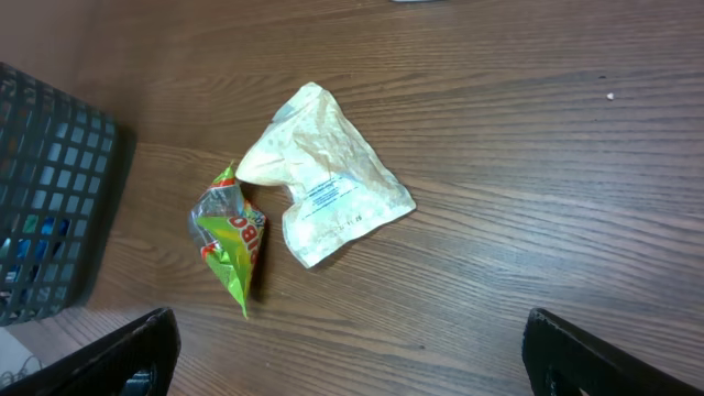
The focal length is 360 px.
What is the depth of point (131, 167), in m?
0.63
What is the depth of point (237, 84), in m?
0.54
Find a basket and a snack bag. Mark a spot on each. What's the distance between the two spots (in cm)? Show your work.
Basket: at (67, 150), depth ≈ 52.2 cm
Snack bag: at (226, 220), depth ≈ 40.9 cm
Offset in the image plane ≈ 29.1 cm
Depth offset = 52.2 - 40.9 = 11.3 cm
Total distance = √(offset in the image plane² + depth offset²) = √(29.1² + 11.3²) = 31.2 cm
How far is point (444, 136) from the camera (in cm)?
37.1
